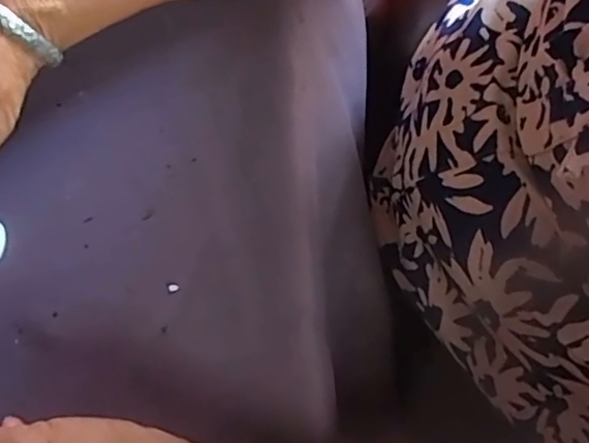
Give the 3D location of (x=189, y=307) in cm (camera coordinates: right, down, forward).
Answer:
(-4.9, 4.0, 30.4)

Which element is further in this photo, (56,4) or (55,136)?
(55,136)

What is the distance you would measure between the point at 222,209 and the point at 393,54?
184 mm

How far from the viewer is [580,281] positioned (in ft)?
0.910

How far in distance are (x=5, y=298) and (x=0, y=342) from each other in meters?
0.020

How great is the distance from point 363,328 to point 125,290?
144 millimetres

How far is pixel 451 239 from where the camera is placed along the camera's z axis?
1.031 feet

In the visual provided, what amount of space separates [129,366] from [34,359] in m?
0.045

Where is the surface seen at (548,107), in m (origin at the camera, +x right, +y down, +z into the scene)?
(0.112, -0.050, 0.262)

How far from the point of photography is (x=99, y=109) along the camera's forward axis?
13.01 inches

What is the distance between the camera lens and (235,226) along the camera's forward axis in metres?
0.316

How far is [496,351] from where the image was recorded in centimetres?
33.4

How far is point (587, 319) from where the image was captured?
28.0 cm

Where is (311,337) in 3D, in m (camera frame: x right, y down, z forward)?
(0.009, 0.055, 0.301)

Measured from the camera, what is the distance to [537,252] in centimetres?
28.3

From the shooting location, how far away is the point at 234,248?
313 millimetres

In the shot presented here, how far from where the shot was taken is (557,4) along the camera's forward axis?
0.273 meters

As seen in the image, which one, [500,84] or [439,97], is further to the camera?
[439,97]

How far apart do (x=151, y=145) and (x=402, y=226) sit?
0.147 m

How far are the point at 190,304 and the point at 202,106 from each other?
0.103 metres
